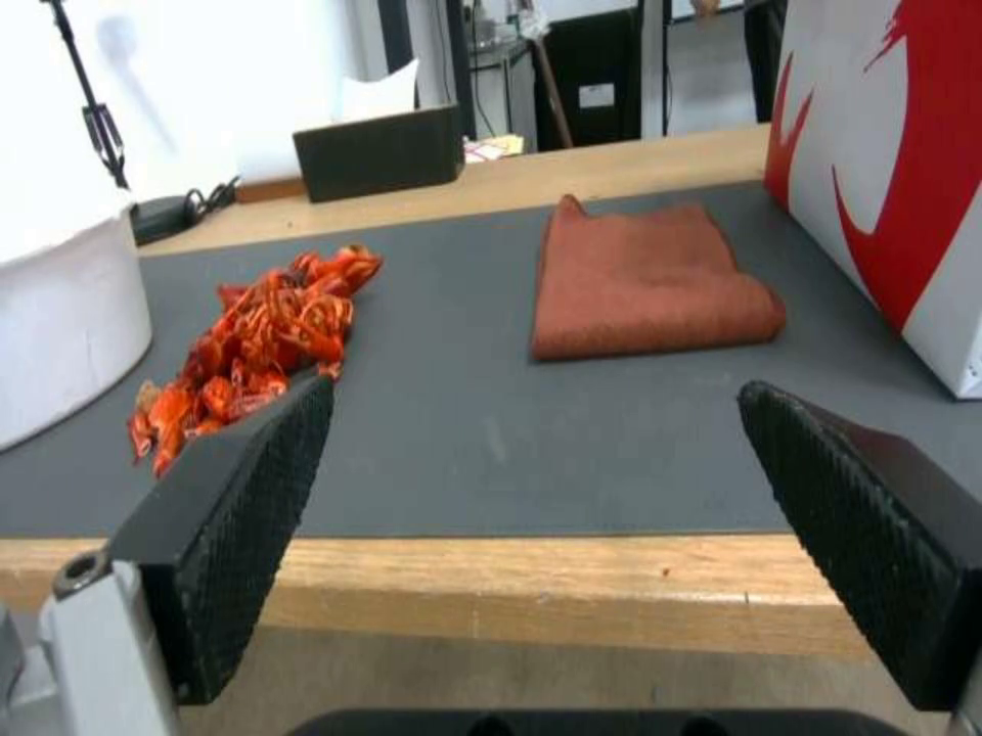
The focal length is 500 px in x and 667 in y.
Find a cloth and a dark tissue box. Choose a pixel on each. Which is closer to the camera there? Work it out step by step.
Cloth: at (653, 282), depth ≈ 33.5 cm
Dark tissue box: at (414, 149), depth ≈ 72.3 cm
Comparison: 33.5 < 72.3
Answer: cloth
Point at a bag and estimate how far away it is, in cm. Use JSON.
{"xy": [875, 154], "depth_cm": 28.5}
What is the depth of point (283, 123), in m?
0.84
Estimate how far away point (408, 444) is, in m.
0.28
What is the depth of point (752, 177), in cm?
53.5
